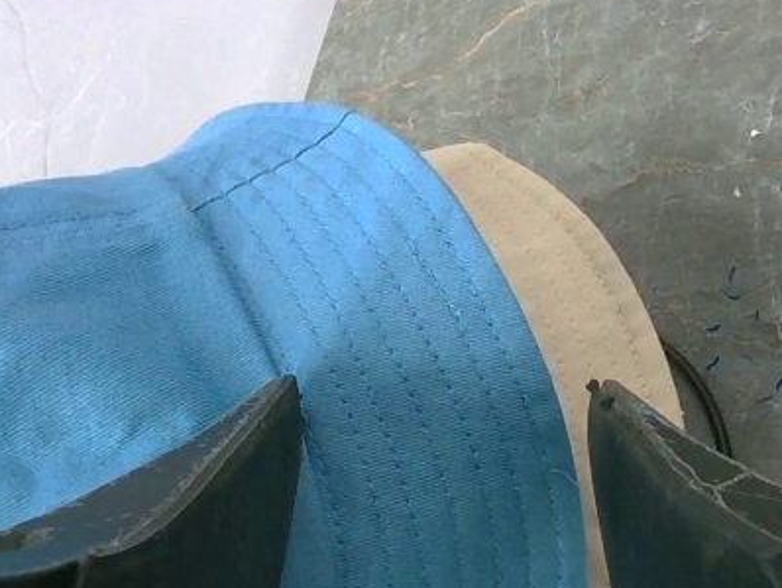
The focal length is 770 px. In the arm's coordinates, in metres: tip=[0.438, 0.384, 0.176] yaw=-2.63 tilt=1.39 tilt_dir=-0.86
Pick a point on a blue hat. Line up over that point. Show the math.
Blue hat: pixel (32, 337)
Going straight down, the gripper lands at: (461, 410)
Error right in the picture: about -0.036 m
Error up in the picture: about 0.006 m
Picture right, in the arm's axes = (cos(yaw), sin(yaw)) = (cos(-2.63), sin(-2.63)) = (-0.872, -0.490)
Picture up, in the arm's axes = (-sin(yaw), cos(yaw)) = (0.490, -0.872)
Move = error right * picture right + error up * picture up = -0.036 * (-0.872, -0.490) + 0.006 * (0.490, -0.872) = (0.034, 0.012) m
Goal = tip + move = (0.438, 0.384) + (0.034, 0.012) = (0.472, 0.396) m
Length of the move = sqrt(0.034^2 + 0.012^2) = 0.036 m
Lined up before moving (within 0.02 m)? 0.036 >= 0.02, so no
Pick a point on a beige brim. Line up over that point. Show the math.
Beige brim: pixel (582, 305)
Going straight down, the gripper lands at: (461, 410)
Error right in the picture: about 0.004 m
Error up in the picture: about 0.032 m
Picture right, in the arm's axes = (cos(yaw), sin(yaw)) = (cos(-2.63), sin(-2.63)) = (-0.872, -0.490)
Picture up, in the arm's axes = (-sin(yaw), cos(yaw)) = (0.490, -0.872)
Move = error right * picture right + error up * picture up = 0.004 * (-0.872, -0.490) + 0.032 * (0.490, -0.872) = (0.012, -0.030) m
Goal = tip + move = (0.438, 0.384) + (0.012, -0.030) = (0.450, 0.354) m
Length of the move = sqrt(0.012^2 + (-0.030)^2) = 0.032 m
Lined up before moving (within 0.02 m)? 0.032 >= 0.02, so no
